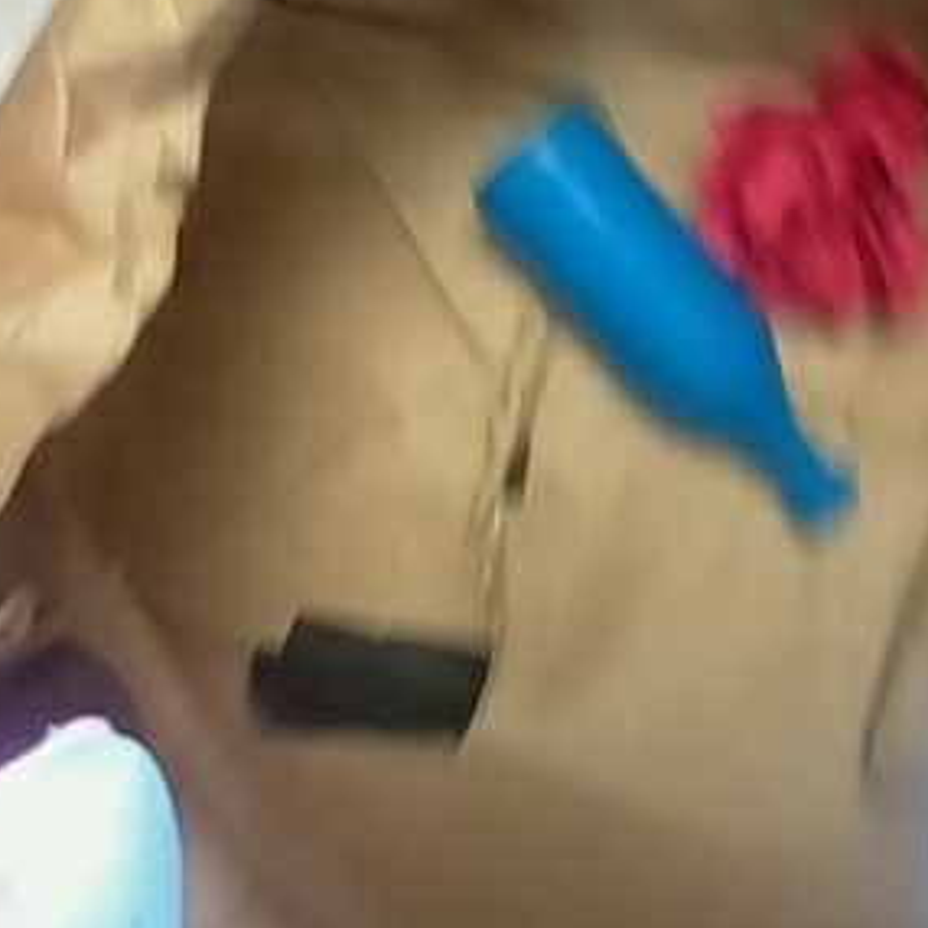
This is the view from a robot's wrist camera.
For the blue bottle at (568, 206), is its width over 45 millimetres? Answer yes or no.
no

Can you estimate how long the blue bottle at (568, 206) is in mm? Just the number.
114

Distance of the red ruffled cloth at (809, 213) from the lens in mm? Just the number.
240

